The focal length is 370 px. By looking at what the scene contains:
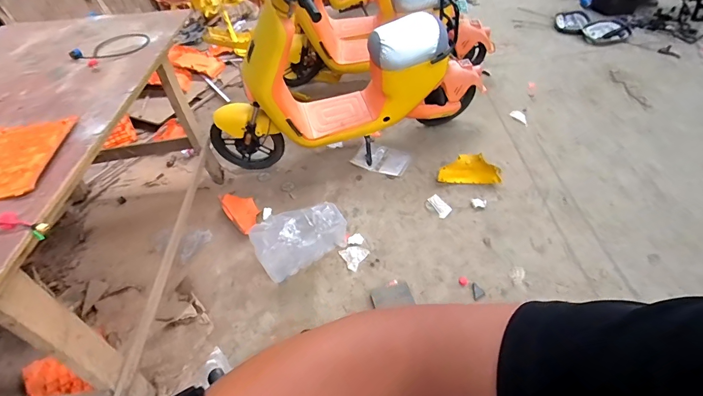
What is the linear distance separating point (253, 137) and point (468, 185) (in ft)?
3.58

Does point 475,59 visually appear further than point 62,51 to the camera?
Yes

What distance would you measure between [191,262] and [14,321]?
35.82 inches

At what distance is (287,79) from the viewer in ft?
8.63

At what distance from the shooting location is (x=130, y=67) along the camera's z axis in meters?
1.30

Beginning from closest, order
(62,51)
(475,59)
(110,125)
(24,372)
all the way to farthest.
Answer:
(110,125) → (24,372) → (62,51) → (475,59)

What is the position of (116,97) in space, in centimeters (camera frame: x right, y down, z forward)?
(-73.4, -31.4, 115.4)

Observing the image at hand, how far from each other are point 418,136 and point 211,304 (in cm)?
139.1

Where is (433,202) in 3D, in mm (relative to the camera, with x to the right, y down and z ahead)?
(403, 20, 1805)

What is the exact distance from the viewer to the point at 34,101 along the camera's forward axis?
1.19m

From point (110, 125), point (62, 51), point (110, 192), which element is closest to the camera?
point (110, 125)

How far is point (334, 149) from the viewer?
2.13 meters

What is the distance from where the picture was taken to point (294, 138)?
1.79m

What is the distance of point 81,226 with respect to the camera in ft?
6.10

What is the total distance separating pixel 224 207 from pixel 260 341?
65.3cm

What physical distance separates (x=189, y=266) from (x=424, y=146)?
1386 mm

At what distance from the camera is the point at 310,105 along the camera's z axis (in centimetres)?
193.0

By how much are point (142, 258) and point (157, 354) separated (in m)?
0.57

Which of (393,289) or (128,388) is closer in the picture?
(128,388)

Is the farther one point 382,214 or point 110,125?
point 382,214

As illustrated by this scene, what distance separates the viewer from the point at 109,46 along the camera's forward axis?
145.5cm

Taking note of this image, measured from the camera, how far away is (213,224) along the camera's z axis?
184.8cm

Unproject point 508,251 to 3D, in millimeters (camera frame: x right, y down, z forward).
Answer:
(674, 229, 1583)
